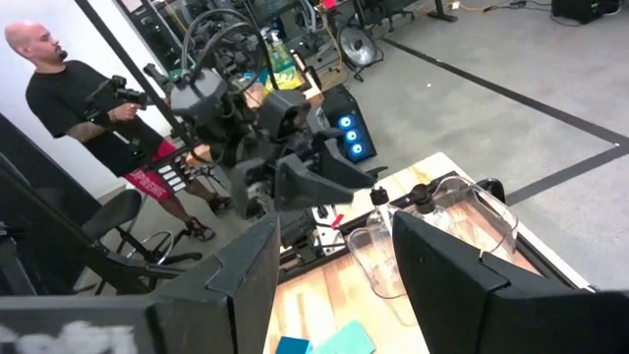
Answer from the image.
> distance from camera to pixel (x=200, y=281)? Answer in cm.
6.0 centimeters
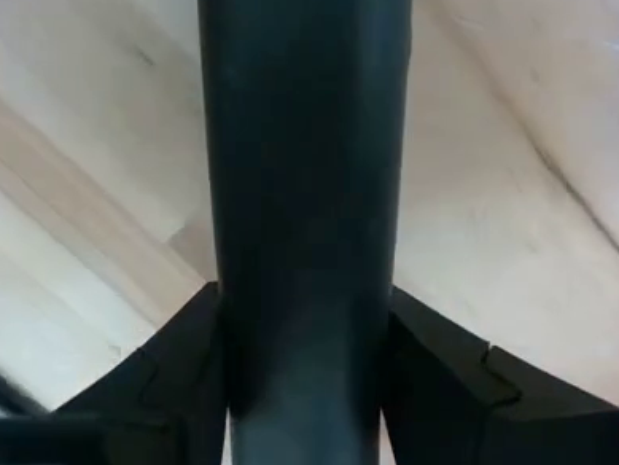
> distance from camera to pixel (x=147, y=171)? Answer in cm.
12.0 centimeters
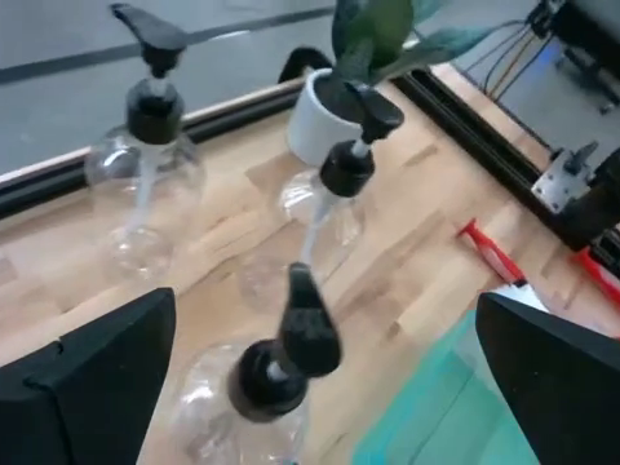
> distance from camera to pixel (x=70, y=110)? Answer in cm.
143.4 centimeters
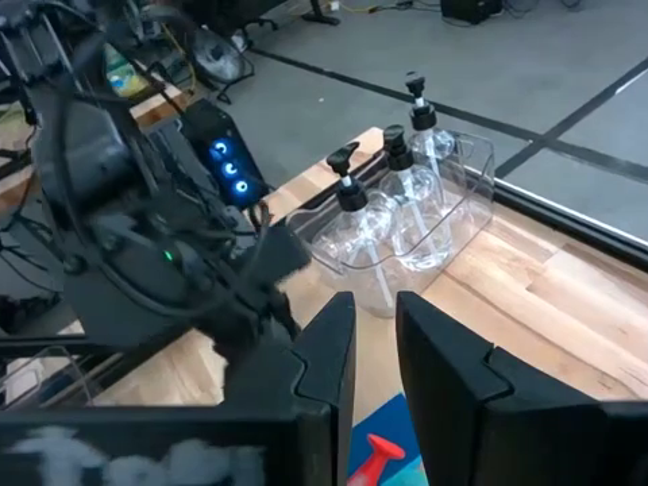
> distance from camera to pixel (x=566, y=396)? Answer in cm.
5.9 centimeters
